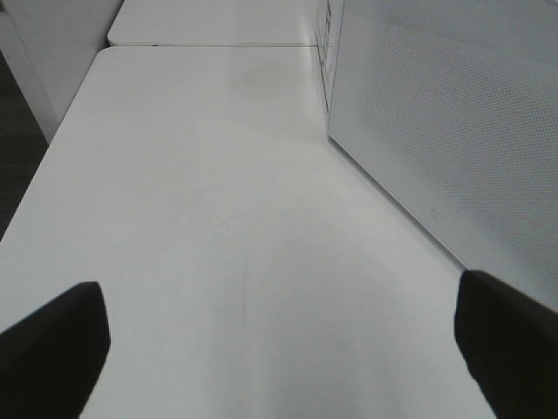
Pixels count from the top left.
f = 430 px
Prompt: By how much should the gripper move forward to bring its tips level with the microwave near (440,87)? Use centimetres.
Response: 25.7

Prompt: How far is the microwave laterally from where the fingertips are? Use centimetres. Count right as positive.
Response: 13.7

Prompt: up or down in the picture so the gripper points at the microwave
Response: up

